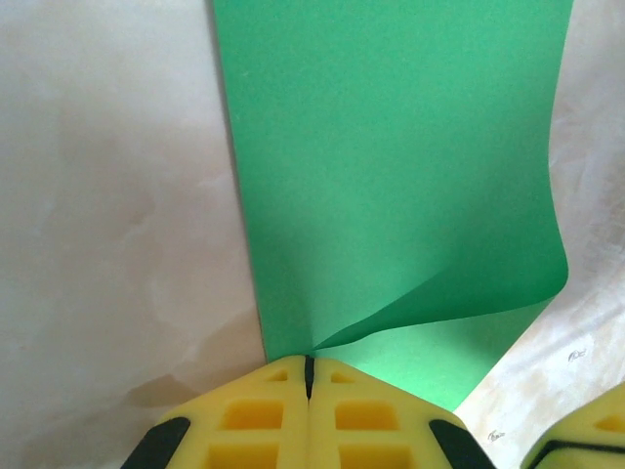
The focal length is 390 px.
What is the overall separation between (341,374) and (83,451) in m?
0.05

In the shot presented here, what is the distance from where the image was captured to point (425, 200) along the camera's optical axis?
0.10m

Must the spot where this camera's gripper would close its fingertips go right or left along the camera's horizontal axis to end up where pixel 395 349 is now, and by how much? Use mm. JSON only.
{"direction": "right", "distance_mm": 25}

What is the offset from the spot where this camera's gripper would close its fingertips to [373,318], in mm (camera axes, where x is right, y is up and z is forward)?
(17, 13, 7)

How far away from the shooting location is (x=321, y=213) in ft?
0.27

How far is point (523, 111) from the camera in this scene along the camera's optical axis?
104 mm

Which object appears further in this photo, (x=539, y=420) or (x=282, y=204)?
(x=539, y=420)

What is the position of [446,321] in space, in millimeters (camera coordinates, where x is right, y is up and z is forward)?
(43, -26, 117)

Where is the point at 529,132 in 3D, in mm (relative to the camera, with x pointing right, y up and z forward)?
(63, 30, 108)

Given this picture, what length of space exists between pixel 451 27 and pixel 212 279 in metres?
0.07

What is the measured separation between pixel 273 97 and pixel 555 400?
190 millimetres

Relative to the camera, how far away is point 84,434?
0.241 feet

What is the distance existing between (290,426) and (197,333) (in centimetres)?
2.8

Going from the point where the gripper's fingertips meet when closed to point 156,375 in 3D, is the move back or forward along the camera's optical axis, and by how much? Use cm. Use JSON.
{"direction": "back", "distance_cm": 1.7}

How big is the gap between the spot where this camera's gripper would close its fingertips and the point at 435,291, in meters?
0.04

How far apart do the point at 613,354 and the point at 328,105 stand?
210 mm

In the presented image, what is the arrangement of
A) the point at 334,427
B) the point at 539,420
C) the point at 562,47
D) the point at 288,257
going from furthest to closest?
1. the point at 539,420
2. the point at 562,47
3. the point at 288,257
4. the point at 334,427

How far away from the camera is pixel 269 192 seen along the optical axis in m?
0.07

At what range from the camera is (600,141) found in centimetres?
12.6

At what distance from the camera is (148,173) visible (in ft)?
0.21

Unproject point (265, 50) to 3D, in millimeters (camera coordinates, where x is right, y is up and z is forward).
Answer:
(-7, 33, 67)

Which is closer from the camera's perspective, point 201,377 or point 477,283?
point 201,377

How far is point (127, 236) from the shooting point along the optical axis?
66mm

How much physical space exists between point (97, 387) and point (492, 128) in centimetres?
10.9

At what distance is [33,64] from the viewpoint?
2.08 inches

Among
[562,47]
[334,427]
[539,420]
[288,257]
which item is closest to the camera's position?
[334,427]
